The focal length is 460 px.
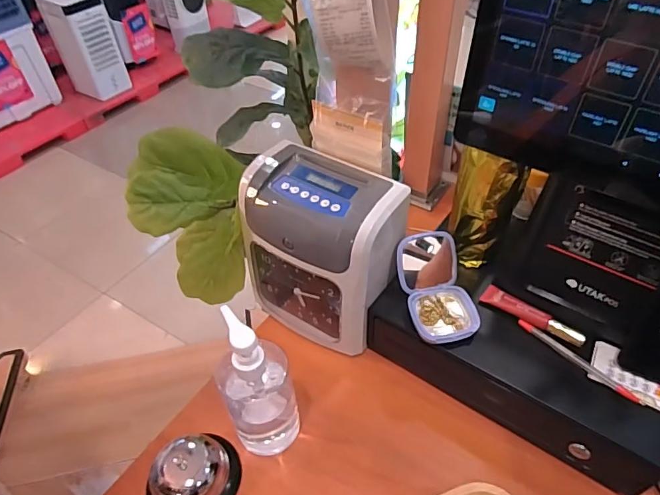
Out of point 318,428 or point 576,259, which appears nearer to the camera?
point 576,259

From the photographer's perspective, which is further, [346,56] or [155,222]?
[155,222]

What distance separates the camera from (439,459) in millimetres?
496

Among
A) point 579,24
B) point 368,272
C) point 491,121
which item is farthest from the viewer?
point 368,272

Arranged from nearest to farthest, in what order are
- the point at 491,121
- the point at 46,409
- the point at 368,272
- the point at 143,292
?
the point at 491,121 → the point at 368,272 → the point at 46,409 → the point at 143,292

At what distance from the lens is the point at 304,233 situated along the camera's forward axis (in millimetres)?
511

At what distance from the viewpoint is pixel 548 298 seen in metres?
0.50

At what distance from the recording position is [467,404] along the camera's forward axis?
539 mm

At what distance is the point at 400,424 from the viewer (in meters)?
0.52

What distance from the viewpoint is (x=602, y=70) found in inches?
14.30

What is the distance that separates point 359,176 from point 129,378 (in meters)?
1.45

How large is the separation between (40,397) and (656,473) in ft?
5.69

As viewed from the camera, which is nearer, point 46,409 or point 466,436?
point 466,436

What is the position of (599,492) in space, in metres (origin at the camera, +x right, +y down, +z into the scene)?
(0.289, 0.262, 0.464)

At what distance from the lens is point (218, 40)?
813mm

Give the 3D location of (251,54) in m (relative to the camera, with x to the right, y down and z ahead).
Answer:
(-0.127, -0.319, 0.790)

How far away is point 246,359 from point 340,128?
27.1 cm

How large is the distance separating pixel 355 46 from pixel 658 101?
0.26m

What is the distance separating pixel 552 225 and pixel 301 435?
0.36 m

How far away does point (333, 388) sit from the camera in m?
0.56

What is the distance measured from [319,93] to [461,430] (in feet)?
1.36

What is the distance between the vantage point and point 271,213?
1.719 feet

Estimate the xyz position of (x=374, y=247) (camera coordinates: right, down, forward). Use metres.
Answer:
(0.050, 0.001, 0.500)
